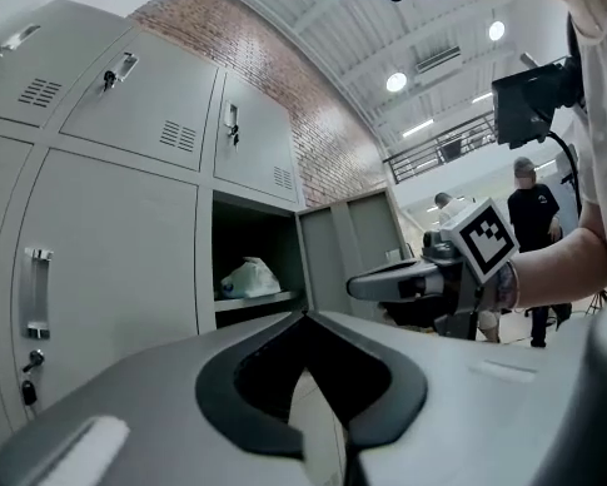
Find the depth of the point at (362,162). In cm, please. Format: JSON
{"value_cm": 286.4}

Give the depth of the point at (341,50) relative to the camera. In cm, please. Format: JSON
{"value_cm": 264.2}

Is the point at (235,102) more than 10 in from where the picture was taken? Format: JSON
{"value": true}

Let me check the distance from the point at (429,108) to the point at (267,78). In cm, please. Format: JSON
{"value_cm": 478.1}

